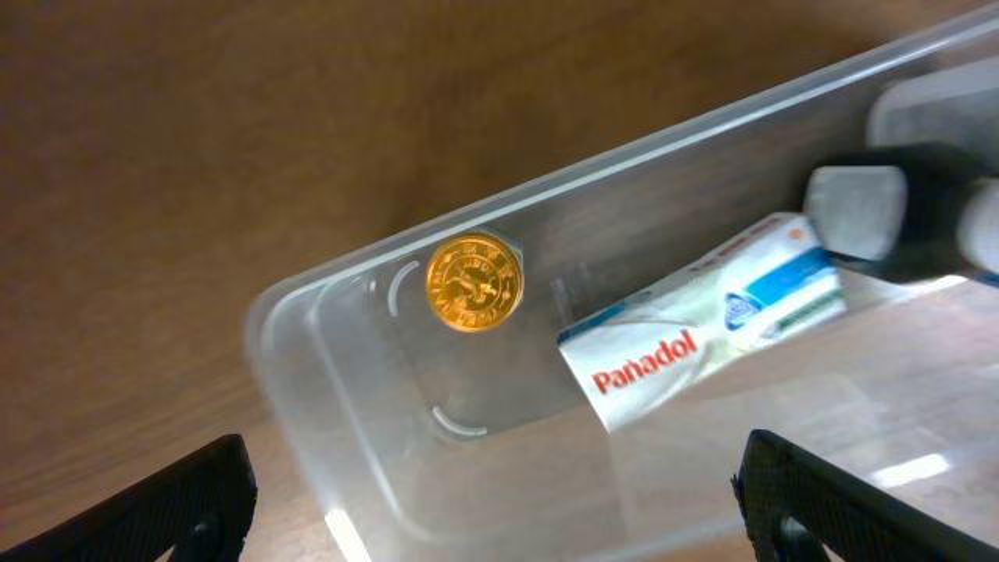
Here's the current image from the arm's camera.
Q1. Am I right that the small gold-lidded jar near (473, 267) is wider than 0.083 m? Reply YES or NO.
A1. NO

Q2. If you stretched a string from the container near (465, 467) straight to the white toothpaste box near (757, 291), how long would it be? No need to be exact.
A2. 0.18 m

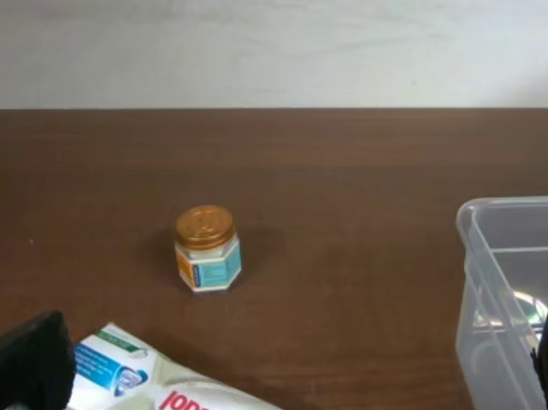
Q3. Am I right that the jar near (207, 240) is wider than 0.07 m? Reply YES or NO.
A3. NO

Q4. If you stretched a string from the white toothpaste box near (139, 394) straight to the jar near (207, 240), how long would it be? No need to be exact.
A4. 0.11 m

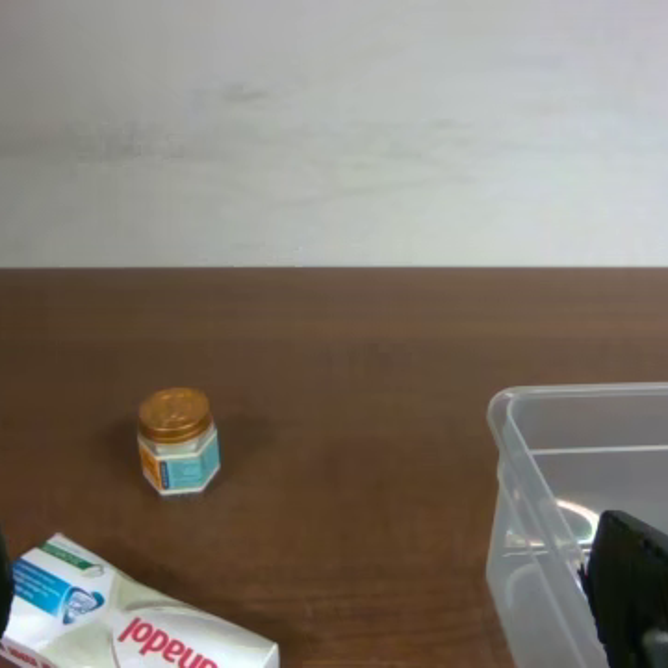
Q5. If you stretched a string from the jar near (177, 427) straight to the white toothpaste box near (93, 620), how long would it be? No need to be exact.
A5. 0.11 m

